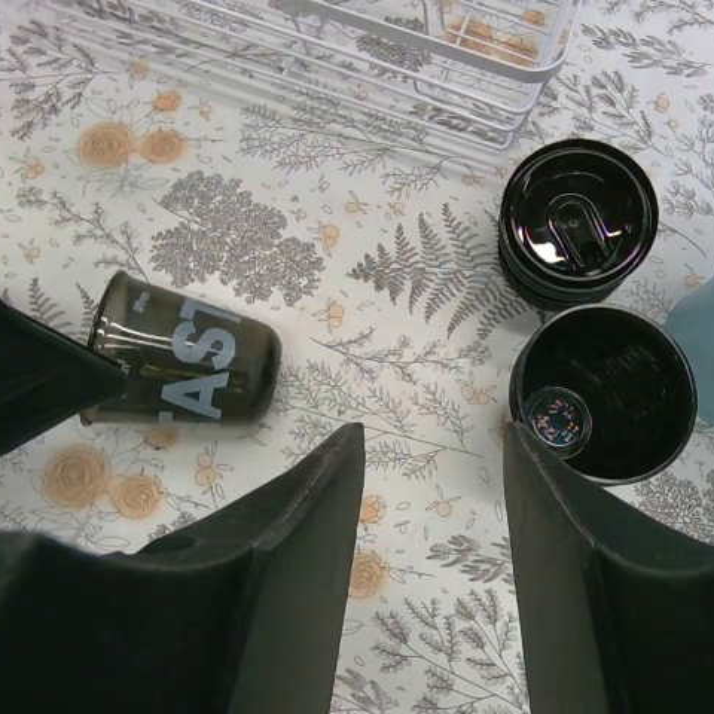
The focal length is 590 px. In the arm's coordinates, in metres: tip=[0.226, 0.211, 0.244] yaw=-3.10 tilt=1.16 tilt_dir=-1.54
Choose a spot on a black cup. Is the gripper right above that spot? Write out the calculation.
Black cup: at (580, 207)
Going straight down, the gripper lands at: (422, 497)
Error right in the image ≈ 0.093 m
Error up in the image ≈ 0.166 m
Image right, in the arm's axes = (cos(yaw), sin(yaw)) = (cos(-3.10), sin(-3.10)) = (-0.999, -0.042)
Image up, in the arm's axes = (-sin(yaw), cos(yaw)) = (0.042, -0.999)
Move = error right × image right + error up × image up = 0.093 × (-0.999, -0.042) + 0.166 × (0.042, -0.999) = (-0.086, -0.170) m
Target = tip + move = (0.226, 0.211) + (-0.086, -0.170) = (0.140, 0.041) m
Length of the move = √((-0.086)² + (-0.170)²) = 0.191 m
Lined up (within 0.02 m)? 0.191 ≥ 0.02, so no
